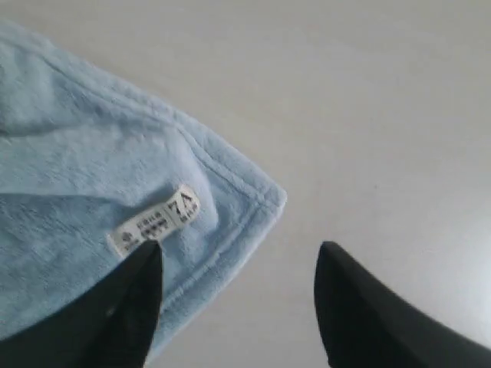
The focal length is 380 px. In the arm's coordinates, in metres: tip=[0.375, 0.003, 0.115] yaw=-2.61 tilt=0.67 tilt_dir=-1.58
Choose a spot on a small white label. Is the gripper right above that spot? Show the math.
Small white label: pixel (157, 221)
Where the gripper would land: (163, 257)
Error right in the image ≈ -0.005 m
Error up in the image ≈ 0.021 m
Image right, in the arm's axes = (cos(yaw), sin(yaw)) = (cos(-2.61), sin(-2.61)) = (-0.862, -0.507)
Image up, in the arm's axes = (-sin(yaw), cos(yaw)) = (0.507, -0.862)
Move = error right × image right + error up × image up = -0.005 × (-0.862, -0.507) + 0.021 × (0.507, -0.862) = (0.015, -0.016) m
New position = tip + move = (0.375, 0.003) + (0.015, -0.016) = (0.390, -0.013) m
Distance to move = √(0.015² + (-0.016)²) = 0.022 m
Lined up (within 0.02 m)? 0.022 ≥ 0.02, so no
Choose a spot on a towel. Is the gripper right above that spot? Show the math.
Towel: pixel (108, 169)
Where the gripper would land: (163, 257)
Error right in the image ≈ -0.036 m
Error up in the image ≈ 0.050 m
Image right, in the arm's axes = (cos(yaw), sin(yaw)) = (cos(-2.61), sin(-2.61)) = (-0.862, -0.507)
Image up, in the arm's axes = (-sin(yaw), cos(yaw)) = (0.507, -0.862)
Move = error right × image right + error up × image up = -0.036 × (-0.862, -0.507) + 0.050 × (0.507, -0.862) = (0.056, -0.025) m
New position = tip + move = (0.375, 0.003) + (0.056, -0.025) = (0.431, -0.022) m
Distance to move = √(0.056² + (-0.025)²) = 0.061 m
Lined up (within 0.02 m)? 0.061 ≥ 0.02, so no
